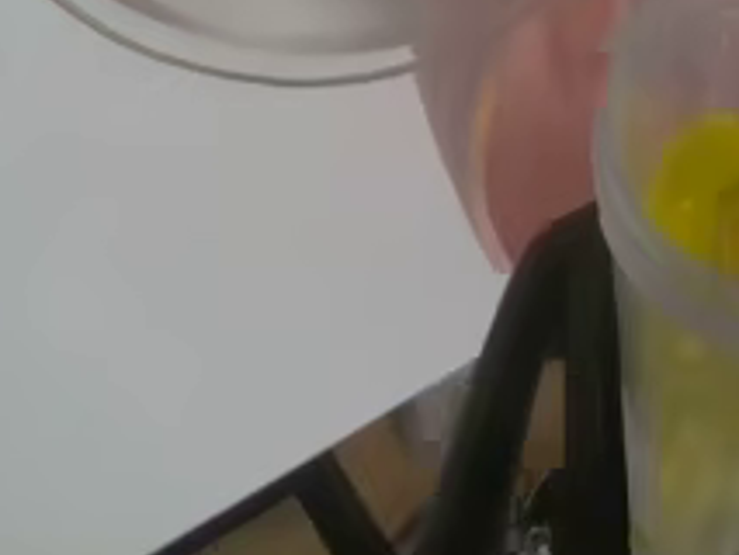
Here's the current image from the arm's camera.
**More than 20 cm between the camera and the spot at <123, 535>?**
Yes

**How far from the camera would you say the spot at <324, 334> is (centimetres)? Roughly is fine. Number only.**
34

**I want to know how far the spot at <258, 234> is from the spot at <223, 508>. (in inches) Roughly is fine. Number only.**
5

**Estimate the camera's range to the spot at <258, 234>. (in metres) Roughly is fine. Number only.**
0.29

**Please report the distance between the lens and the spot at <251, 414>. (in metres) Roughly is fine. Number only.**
0.35

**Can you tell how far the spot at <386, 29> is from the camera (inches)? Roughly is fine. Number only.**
10

